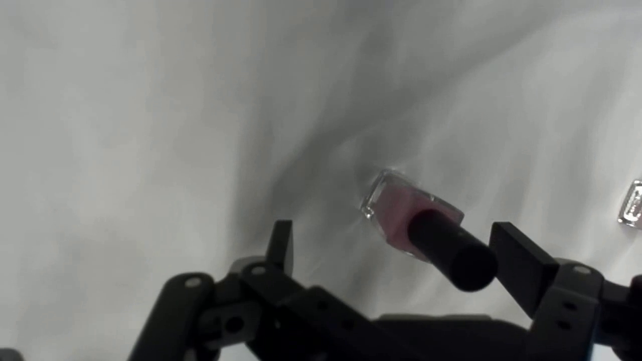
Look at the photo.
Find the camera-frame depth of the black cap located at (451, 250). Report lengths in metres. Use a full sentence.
Relative to the camera, the black cap located at (451, 250) sits at a depth of 0.124 m.

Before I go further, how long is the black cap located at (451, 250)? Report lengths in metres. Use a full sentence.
The longest side of the black cap located at (451, 250) is approximately 0.038 m.

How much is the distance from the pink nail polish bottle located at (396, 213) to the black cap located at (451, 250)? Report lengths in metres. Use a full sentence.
In the real scene, the pink nail polish bottle located at (396, 213) and the black cap located at (451, 250) are separated by 0.037 m, point to point.

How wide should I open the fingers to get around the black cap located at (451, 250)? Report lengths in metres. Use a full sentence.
The black cap located at (451, 250) has a width of 0.017 m.

